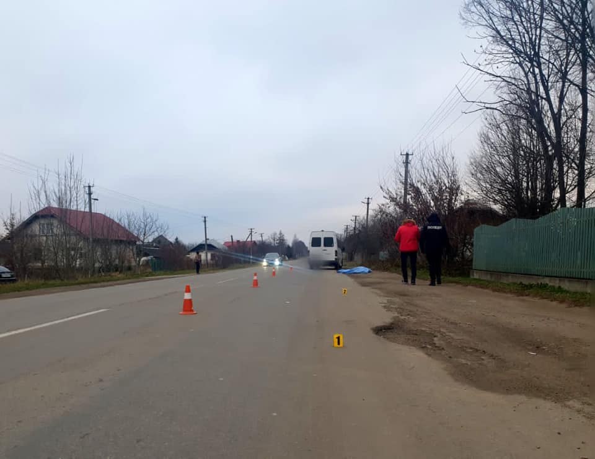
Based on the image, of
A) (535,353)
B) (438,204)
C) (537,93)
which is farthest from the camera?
(438,204)

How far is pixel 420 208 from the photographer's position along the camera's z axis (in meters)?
22.2

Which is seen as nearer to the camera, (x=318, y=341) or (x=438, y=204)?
(x=318, y=341)

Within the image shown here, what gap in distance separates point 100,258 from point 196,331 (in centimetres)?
3173

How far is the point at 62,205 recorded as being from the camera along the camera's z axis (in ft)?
97.6

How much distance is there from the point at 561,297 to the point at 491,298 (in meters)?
1.54

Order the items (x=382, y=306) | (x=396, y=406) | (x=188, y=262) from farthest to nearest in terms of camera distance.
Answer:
(x=188, y=262) > (x=382, y=306) > (x=396, y=406)

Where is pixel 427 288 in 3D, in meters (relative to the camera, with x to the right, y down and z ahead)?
(3.66, 1.68, 14.34)

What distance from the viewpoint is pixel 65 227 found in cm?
2947

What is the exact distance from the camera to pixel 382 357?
20.8ft

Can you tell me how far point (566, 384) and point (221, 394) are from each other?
3452 millimetres

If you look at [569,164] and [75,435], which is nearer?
[75,435]

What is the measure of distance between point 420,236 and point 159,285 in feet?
35.7

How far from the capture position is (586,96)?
15.7 m

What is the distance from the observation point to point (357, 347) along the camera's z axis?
22.7ft

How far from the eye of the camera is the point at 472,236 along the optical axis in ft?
68.0

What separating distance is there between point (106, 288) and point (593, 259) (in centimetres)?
1613

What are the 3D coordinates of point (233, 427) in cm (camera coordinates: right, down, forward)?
(-50, 155, 398)

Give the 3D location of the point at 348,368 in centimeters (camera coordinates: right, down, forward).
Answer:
(57, 159, 579)

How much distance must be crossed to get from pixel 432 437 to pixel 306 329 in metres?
4.57

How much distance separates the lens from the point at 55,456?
11.3 feet

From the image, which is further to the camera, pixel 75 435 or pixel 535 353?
pixel 535 353

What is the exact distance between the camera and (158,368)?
18.7ft
